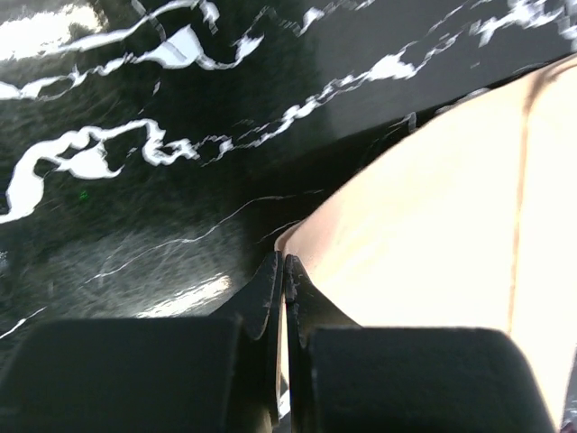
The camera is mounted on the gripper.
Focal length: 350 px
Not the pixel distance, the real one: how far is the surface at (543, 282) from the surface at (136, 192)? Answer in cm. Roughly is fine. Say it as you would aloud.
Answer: thirty-seven centimetres
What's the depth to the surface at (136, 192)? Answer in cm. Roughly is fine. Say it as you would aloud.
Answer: sixteen centimetres
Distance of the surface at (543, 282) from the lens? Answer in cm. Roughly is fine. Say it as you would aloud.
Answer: thirty-four centimetres
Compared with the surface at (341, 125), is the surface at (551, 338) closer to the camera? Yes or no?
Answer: no
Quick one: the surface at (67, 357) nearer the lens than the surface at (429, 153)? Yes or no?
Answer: yes
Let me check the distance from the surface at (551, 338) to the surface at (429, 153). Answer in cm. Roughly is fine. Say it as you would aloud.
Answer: thirty-three centimetres
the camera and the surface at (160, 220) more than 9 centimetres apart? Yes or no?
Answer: yes
